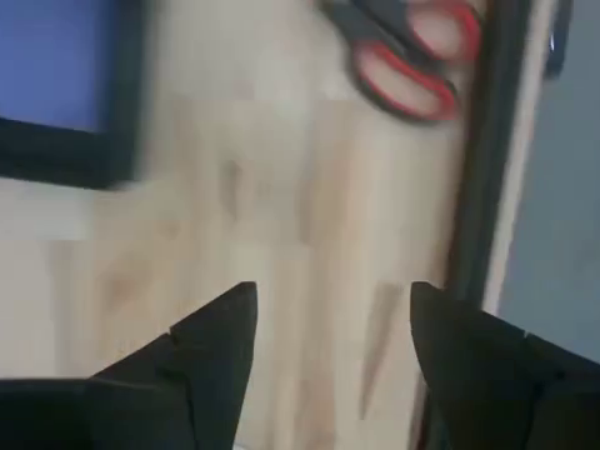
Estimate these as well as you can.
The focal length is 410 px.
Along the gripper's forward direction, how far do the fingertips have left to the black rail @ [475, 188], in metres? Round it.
0.15 m
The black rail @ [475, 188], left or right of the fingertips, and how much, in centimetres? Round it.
Right 10 cm
